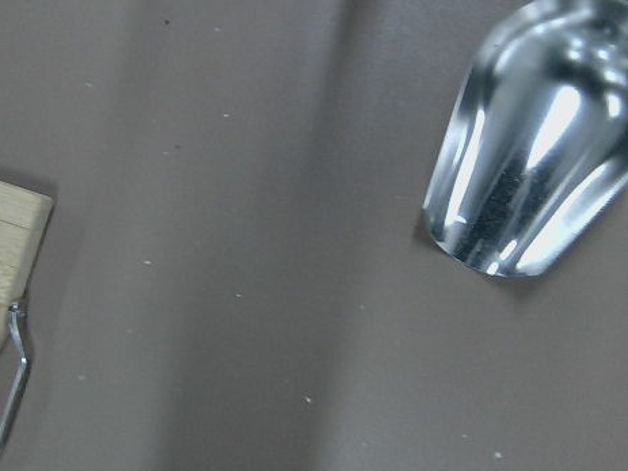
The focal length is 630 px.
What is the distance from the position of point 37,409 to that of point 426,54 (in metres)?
0.301

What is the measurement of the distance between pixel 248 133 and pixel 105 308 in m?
0.131

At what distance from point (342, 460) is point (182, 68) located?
0.240 meters

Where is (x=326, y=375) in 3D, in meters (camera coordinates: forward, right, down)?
(0.350, 0.007, 0.077)

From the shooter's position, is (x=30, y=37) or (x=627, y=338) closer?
(x=627, y=338)

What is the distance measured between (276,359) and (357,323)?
49 mm

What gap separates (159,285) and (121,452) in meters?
0.095

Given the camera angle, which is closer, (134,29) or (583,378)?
(583,378)

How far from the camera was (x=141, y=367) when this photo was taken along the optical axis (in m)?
0.356

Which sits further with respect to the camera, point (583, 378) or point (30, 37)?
point (30, 37)

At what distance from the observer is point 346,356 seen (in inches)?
13.78

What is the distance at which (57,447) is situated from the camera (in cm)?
35.6

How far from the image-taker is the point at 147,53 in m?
0.368

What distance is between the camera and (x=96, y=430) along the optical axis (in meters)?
0.356

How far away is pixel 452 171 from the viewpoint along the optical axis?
1.081ft

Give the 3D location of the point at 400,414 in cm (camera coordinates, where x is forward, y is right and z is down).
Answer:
(34.6, 4.7, 9.7)

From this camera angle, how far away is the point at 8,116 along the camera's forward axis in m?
0.370

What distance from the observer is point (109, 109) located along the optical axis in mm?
367

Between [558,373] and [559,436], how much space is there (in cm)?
3.2

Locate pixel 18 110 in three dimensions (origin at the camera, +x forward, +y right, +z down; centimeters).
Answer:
(37.0, -17.9, -7.6)

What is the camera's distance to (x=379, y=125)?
35.7 cm
